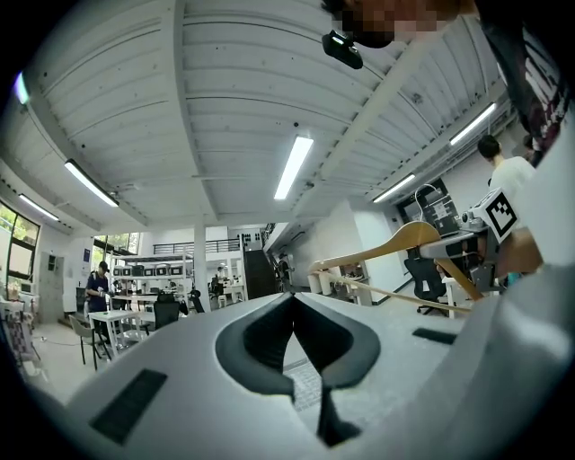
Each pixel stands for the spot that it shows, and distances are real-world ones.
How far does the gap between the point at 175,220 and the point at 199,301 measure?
6.367 feet

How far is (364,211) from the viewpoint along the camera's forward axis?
10.968ft

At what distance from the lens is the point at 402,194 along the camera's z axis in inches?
128.02

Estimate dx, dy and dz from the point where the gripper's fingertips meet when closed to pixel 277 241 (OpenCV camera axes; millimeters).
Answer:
(-461, 412, 4915)

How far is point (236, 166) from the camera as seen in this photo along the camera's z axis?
1.852 metres

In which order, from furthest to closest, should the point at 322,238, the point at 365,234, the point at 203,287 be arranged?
the point at 322,238
the point at 365,234
the point at 203,287

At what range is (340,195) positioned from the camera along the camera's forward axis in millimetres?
3282

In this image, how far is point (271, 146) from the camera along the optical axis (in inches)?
64.95

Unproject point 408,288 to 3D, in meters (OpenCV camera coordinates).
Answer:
(3.103, 1.570, 2.692)

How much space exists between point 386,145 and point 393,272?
9.987 feet

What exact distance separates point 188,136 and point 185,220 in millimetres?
2301

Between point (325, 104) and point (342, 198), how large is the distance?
250.7 cm

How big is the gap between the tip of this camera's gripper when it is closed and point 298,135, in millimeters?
1442

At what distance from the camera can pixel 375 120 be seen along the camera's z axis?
136.1cm

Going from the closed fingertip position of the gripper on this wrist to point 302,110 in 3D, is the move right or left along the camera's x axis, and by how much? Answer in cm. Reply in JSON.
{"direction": "right", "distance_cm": 13.5}

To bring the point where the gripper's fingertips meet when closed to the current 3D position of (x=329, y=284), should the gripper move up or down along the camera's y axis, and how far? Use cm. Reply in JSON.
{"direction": "down", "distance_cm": 154.0}

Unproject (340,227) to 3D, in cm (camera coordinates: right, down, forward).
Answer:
(137.6, -2.9, 354.7)

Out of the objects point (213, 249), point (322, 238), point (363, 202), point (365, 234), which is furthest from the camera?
point (213, 249)

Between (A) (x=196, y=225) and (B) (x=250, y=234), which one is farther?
(B) (x=250, y=234)

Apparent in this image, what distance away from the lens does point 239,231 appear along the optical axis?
6.105 meters

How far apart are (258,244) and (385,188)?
5.236 meters

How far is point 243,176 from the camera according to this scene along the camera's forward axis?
6.037ft

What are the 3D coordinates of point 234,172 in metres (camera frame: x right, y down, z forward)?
(-0.871, -0.883, 1.964)

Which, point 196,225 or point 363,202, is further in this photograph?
point 363,202

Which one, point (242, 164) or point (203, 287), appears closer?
point (242, 164)

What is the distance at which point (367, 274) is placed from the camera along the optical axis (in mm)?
2779

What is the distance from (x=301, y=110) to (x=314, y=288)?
4369 mm
